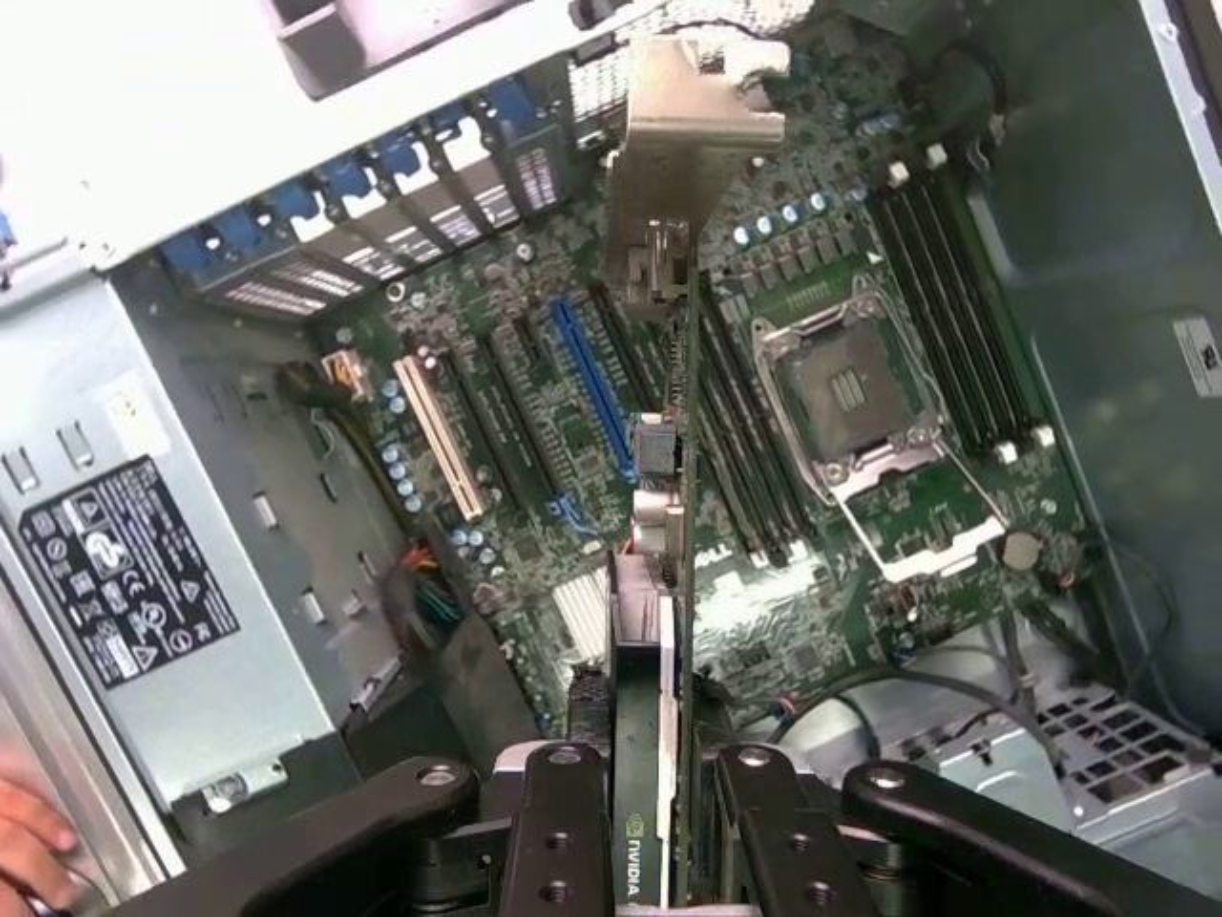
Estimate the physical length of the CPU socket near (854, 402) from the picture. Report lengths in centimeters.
Around 13.8 cm.

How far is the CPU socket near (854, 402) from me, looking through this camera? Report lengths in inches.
Around 15.0 in.

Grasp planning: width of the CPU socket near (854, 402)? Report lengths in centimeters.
Around 7.8 cm.

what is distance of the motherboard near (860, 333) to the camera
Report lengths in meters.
Around 0.377 m.

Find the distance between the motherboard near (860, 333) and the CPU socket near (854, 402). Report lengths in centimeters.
Around 3.4 cm.

